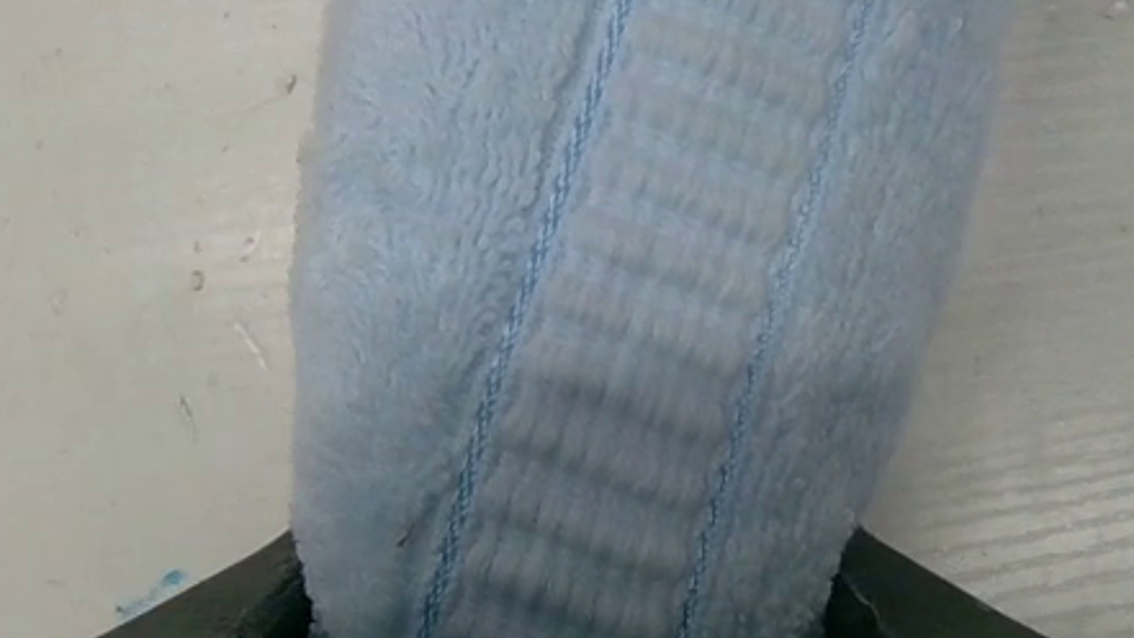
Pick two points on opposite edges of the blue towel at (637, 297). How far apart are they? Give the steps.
Physical size ≈ 6.7 cm
Opposite edges: (298, 242), (920, 343)
Size in the image = √((920 − 298)² + (343 − 242)²) = 630 px
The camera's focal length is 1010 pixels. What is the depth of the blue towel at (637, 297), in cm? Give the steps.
Distance = focal length × physical size / size in the image = 1010 × 6.7 / 630 = 10.7 cm
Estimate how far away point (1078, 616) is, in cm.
14.5
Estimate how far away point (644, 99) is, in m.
0.100
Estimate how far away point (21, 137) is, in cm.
17.2
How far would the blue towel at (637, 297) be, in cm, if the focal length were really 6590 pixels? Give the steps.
Distance = focal length × physical size / size in the image = 6590 × 6.7 / 630 = 70.1 cm
